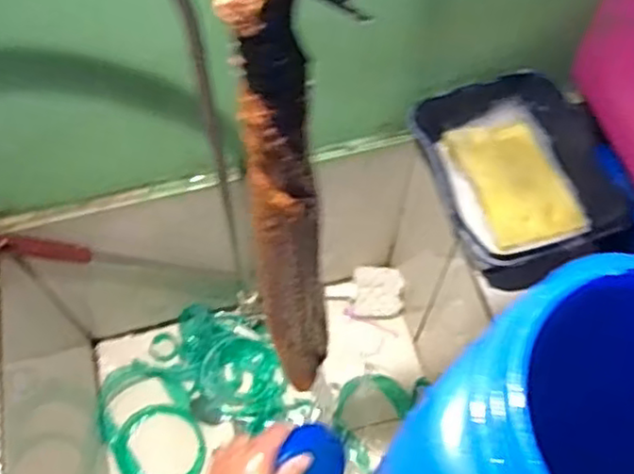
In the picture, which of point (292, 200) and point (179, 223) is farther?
point (179, 223)

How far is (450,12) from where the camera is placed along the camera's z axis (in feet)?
2.07

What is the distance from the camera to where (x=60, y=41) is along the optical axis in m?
0.61

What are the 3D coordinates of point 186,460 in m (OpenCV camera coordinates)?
(-0.192, 0.328, 0.968)

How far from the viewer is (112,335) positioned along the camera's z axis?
41.31 inches

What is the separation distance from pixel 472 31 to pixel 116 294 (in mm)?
660

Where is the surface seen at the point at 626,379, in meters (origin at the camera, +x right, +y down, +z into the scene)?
(0.164, 0.076, 0.358)

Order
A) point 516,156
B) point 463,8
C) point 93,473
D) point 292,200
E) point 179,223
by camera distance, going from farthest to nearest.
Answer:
point 179,223
point 93,473
point 516,156
point 463,8
point 292,200

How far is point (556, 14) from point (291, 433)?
49.9 cm

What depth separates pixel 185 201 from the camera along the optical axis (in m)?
1.13

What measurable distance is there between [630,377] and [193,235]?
0.90 meters

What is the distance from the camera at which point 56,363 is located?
3.229ft

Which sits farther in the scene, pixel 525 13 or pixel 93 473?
pixel 93 473

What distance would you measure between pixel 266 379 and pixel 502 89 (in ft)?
1.80

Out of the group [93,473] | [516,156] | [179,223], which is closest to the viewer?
[516,156]

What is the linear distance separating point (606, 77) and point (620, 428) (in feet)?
1.32

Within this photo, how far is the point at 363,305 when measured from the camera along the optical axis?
102.6 centimetres

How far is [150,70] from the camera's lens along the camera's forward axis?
0.70m

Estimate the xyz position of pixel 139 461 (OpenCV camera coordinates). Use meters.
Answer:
(-0.260, 0.328, 0.960)

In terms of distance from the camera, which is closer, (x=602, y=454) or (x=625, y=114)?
(x=602, y=454)

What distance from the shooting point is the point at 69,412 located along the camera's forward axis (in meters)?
1.01

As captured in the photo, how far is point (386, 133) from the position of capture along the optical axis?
2.518 ft

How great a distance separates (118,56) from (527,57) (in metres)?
0.42
